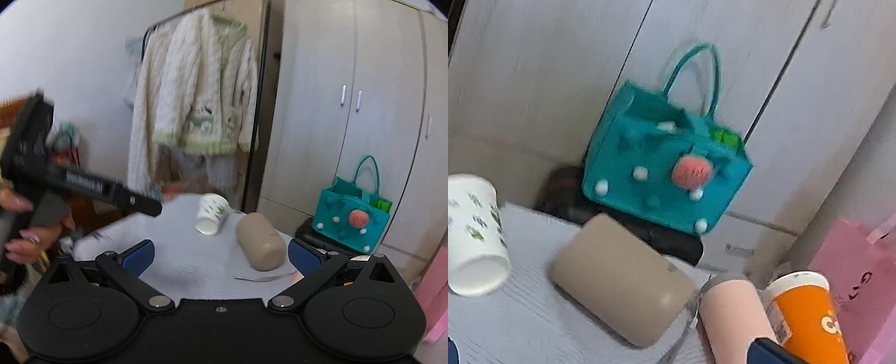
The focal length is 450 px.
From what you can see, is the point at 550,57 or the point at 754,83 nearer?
the point at 550,57

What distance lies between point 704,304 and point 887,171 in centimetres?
90.1

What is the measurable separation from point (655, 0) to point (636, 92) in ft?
0.66

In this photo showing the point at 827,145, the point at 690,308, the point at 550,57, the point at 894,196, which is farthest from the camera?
the point at 827,145

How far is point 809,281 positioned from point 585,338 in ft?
0.85

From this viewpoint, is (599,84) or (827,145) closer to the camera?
(599,84)

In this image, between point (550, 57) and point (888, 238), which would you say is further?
point (888, 238)

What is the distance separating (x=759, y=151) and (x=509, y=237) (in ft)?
2.73

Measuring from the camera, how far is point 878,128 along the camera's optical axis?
120.1cm

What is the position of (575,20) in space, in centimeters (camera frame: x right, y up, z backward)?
(-18.4, 33.4, -86.2)

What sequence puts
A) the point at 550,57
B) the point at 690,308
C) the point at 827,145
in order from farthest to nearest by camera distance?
the point at 827,145 > the point at 550,57 > the point at 690,308

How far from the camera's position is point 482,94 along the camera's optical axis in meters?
0.88

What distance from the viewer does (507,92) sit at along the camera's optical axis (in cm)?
89.6

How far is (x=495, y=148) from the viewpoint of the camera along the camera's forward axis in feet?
3.12

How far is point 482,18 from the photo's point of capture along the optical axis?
80.5cm

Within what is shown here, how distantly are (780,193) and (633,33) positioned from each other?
1.959 ft

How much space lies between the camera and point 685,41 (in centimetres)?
94.2

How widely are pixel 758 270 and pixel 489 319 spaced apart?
112.3 cm

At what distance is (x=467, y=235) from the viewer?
30.9 cm

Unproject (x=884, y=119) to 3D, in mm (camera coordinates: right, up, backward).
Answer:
(616, 191, -1184)

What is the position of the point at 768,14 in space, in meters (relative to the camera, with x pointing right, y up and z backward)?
(0.225, 0.378, -0.952)

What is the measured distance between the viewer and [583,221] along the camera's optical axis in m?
0.85

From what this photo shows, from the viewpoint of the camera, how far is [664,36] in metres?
0.92
